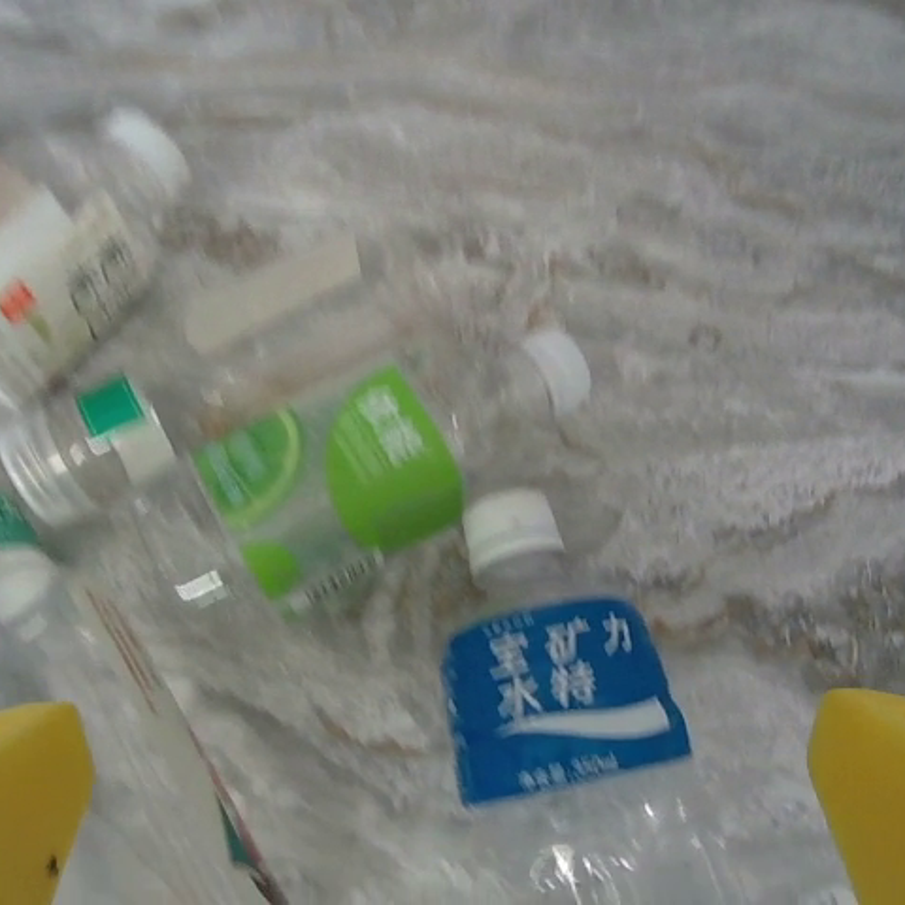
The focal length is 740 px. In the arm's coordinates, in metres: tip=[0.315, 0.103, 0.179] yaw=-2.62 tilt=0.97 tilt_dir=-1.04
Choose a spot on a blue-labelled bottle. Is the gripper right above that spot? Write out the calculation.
Blue-labelled bottle: at (562, 707)
Where the gripper would land: (462, 820)
Error right in the image ≈ 0.028 m
Error up in the image ≈ 0.022 m
Image right, in the arm's axes = (cos(yaw), sin(yaw)) = (cos(-2.62), sin(-2.62)) = (-0.867, -0.498)
Image up, in the arm's axes = (-sin(yaw), cos(yaw)) = (0.498, -0.867)
Move = error right · image right + error up · image up = 0.028 · (-0.867, -0.498) + 0.022 · (0.498, -0.867) = (-0.013, -0.033) m
Goal = tip + move = (0.315, 0.103) + (-0.013, -0.033) = (0.302, 0.070) m
Length of the move = √((-0.013)² + (-0.033)²) = 0.035 m
Lined up (within 0.02 m)? 0.035 ≥ 0.02, so no
